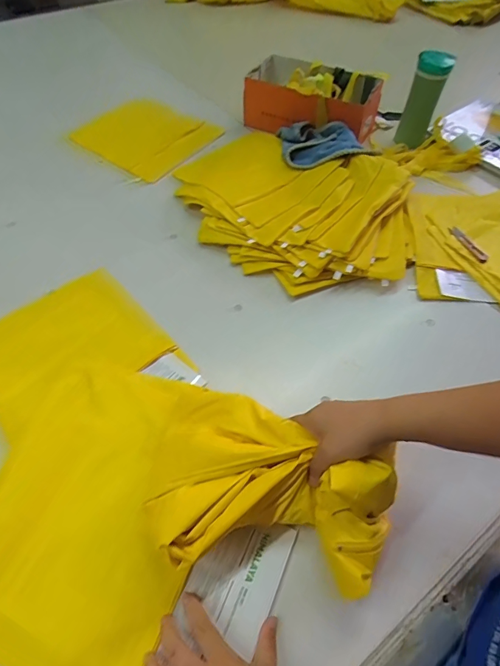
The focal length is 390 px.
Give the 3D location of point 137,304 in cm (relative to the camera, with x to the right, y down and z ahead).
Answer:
(-19.4, -4.9, 67.2)

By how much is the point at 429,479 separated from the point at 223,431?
0.286 meters

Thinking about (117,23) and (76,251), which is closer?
(76,251)

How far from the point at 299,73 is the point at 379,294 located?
0.630 meters

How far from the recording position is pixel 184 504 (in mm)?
416

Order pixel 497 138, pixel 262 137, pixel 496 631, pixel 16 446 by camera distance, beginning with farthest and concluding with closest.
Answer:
1. pixel 497 138
2. pixel 262 137
3. pixel 16 446
4. pixel 496 631

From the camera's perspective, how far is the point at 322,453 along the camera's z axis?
0.415 m

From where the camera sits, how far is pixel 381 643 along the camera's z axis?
1.372 feet

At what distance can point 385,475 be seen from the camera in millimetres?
395

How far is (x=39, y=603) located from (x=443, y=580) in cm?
45.1

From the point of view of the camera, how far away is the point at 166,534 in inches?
15.79

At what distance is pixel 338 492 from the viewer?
0.378 m

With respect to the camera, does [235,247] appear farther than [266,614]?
Yes

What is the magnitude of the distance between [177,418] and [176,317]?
0.225 m

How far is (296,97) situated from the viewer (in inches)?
34.17

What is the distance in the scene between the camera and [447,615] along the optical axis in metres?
0.433

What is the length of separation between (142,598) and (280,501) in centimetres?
18.6

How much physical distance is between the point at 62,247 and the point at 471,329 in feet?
2.533

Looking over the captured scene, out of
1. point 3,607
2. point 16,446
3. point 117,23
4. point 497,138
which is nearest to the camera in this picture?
point 3,607

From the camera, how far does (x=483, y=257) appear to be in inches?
30.26

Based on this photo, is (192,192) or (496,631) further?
(192,192)

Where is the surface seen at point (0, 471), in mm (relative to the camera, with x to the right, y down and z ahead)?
(-325, 181, 511)

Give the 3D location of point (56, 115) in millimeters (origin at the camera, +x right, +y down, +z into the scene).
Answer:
(-715, -806, 1449)
